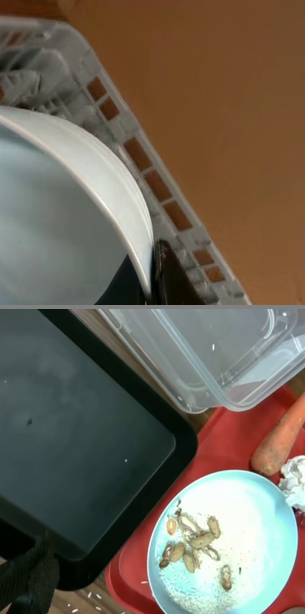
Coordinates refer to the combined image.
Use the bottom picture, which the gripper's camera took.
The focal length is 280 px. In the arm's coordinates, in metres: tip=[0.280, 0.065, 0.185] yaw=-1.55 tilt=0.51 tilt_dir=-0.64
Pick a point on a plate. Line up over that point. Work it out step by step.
Plate: at (257, 520)
Where the gripper would land: (126, 483)
Gap right in the image ~ 0.151 m
Gap up in the image ~ -0.049 m
Image right, in the arm's axes = (cos(yaw), sin(yaw)) = (cos(-1.55), sin(-1.55)) = (0.021, -1.000)
Image up, in the arm's axes = (-sin(yaw), cos(yaw)) = (1.000, 0.021)
Move = gap right * image right + gap up * image up = 0.151 * (0.021, -1.000) + (-0.049) * (1.000, 0.021) = (-0.046, -0.152) m
Target = tip + move = (0.280, 0.065) + (-0.046, -0.152) = (0.234, -0.087) m
Distance to move = sqrt((-0.046)**2 + (-0.152)**2) = 0.159 m
Lined up before moving (within 0.02 m)? 0.159 >= 0.02, so no
